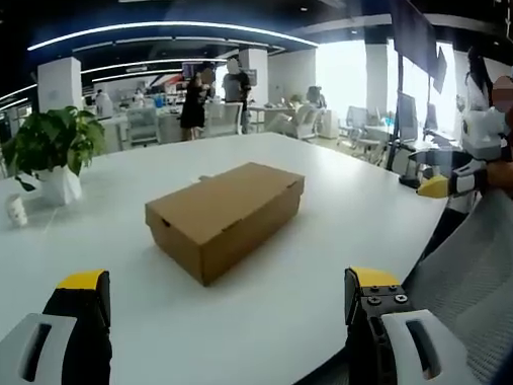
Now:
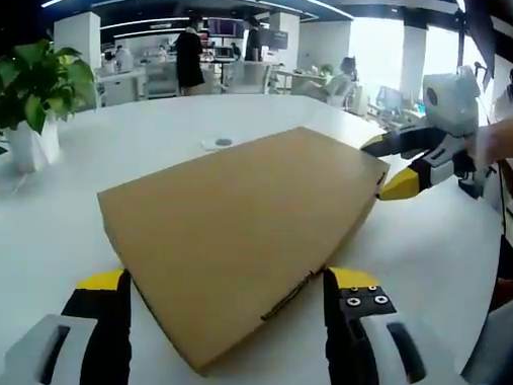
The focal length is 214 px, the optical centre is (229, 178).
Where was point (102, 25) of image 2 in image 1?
[83, 69]
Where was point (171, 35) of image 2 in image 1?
[147, 78]
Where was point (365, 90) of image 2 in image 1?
[335, 113]
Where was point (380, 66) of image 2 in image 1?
[347, 88]
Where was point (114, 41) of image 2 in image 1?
[94, 84]
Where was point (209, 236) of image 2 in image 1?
[201, 211]
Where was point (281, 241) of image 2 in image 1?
[229, 211]
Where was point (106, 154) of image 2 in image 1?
[121, 191]
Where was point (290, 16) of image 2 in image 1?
[258, 51]
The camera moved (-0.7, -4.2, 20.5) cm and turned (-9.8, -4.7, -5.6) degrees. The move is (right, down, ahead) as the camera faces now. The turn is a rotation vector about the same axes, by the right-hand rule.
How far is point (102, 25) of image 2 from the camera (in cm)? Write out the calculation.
Match in image 1: (83, 69)
Lens distortion: too large to triangulate
Depth by eye ≈ 423.5 cm
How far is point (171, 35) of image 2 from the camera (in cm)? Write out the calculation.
Match in image 1: (147, 78)
Lens distortion: too large to triangulate
Depth by eye ≈ 517.2 cm
